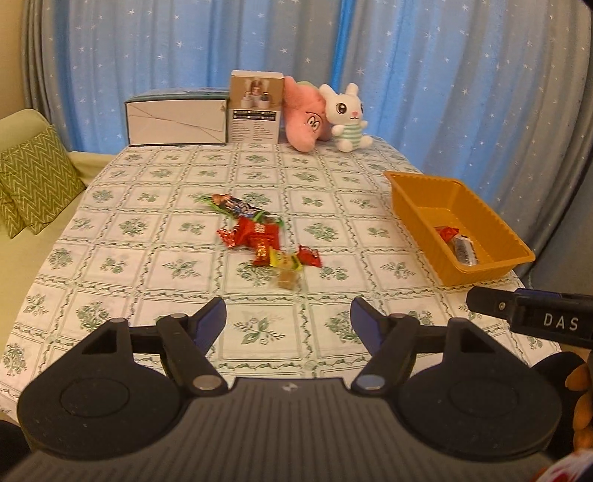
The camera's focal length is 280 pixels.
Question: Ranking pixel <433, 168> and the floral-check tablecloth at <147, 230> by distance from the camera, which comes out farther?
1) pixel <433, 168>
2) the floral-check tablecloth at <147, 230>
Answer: 1

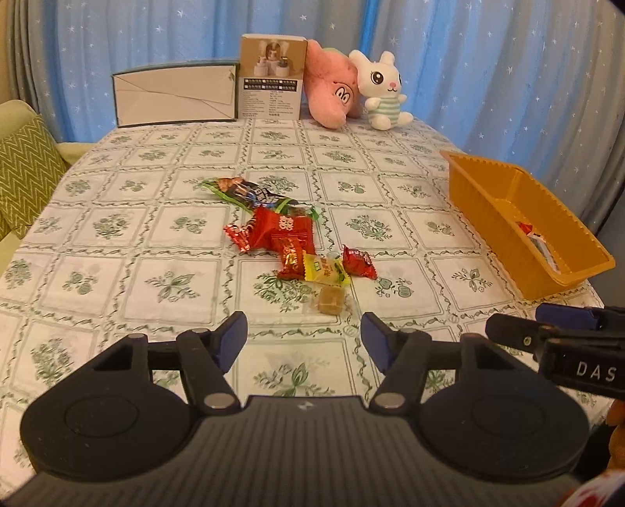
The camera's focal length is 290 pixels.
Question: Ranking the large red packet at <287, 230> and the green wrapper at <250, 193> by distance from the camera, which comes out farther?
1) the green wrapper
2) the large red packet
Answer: 1

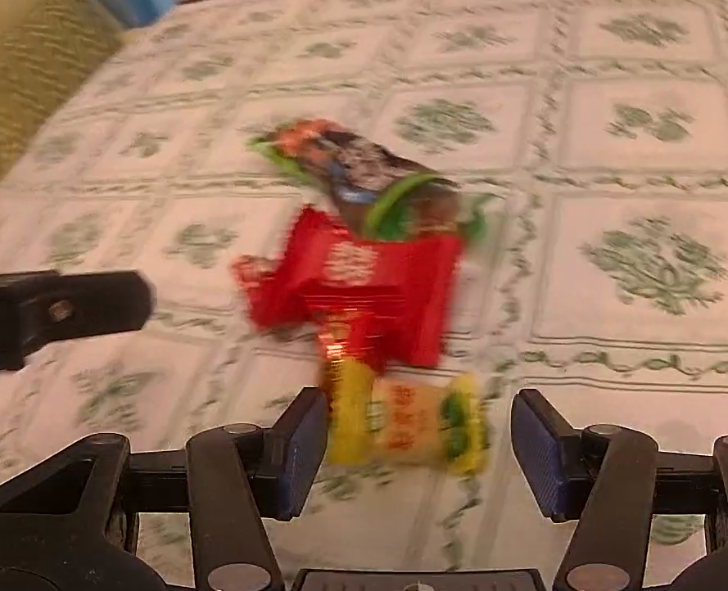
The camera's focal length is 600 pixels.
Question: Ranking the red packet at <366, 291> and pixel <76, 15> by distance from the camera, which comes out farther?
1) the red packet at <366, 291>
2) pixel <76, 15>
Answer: 2

